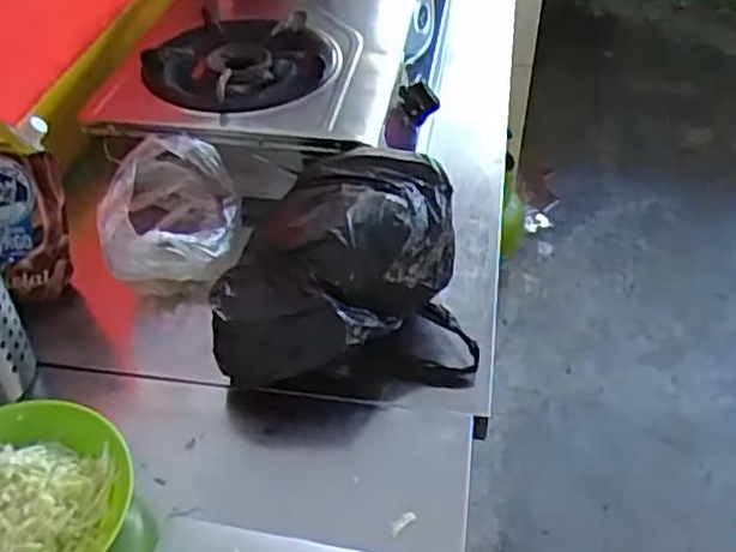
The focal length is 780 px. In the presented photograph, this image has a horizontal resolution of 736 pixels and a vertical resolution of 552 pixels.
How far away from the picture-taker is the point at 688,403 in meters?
1.58

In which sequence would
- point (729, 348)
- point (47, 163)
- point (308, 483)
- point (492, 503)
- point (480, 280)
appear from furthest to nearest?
point (729, 348)
point (492, 503)
point (480, 280)
point (47, 163)
point (308, 483)

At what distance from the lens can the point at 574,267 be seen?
6.104ft

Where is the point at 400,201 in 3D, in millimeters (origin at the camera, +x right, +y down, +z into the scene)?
(29, -67, 696)

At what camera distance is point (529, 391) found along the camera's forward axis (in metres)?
1.63

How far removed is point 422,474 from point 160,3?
0.79m

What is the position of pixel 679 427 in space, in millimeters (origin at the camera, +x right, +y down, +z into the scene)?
(614, 300, 1544)

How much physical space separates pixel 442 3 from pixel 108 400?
78.6 cm

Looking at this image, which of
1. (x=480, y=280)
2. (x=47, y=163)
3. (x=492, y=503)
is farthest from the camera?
(x=492, y=503)

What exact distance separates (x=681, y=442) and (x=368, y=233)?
111.2cm

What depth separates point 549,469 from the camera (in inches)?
58.76

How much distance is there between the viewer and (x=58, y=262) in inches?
29.12

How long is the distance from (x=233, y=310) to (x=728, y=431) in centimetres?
123.7

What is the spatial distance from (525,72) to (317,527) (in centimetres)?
125.9

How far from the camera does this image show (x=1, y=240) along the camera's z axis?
0.71 metres

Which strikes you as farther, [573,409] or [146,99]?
[573,409]

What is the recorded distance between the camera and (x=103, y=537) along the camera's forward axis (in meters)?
0.56

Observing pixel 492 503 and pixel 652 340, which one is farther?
pixel 652 340

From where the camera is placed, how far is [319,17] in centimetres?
94.6

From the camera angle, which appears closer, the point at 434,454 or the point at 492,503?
the point at 434,454

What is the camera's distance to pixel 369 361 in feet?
2.29

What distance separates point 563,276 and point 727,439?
0.51 metres

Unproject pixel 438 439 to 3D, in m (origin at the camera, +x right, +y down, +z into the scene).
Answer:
(0.059, 0.137, 0.655)
